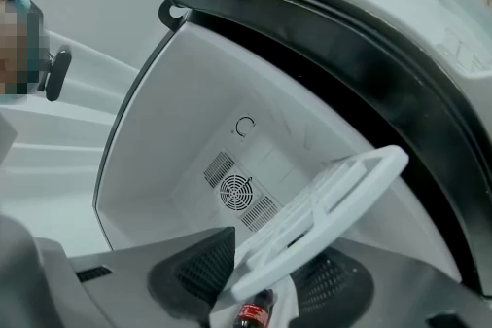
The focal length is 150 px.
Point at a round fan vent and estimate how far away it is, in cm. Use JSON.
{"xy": [235, 190], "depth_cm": 31.7}
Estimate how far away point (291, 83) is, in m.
0.093
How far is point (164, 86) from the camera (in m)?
0.166
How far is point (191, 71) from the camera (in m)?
0.180
